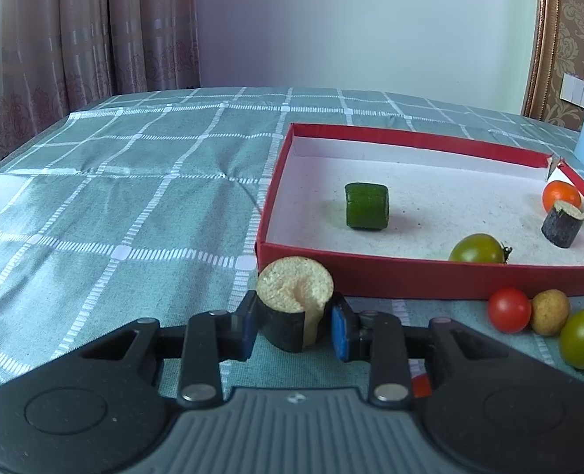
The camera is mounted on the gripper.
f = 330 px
The camera's distance to the spot at [253, 20] is greater than its distance to the spot at [150, 454] by 0.948 meters.
The range from the camera to the spot at [197, 305] is 0.172 meters.
When the spot at [306, 43] and the spot at [210, 143] are compared by camera distance, the farther is the spot at [306, 43].
The distance from the camera to the spot at [402, 246] is 0.212 meters.
Measured in 3D, the distance from the spot at [197, 305] to the spot at [253, 20] is 1.160 meters.
The spot at [438, 27] is at a depth of 0.826 meters.
A string stretched from the spot at [306, 43] to the spot at [150, 454] would measure 1.191 meters.
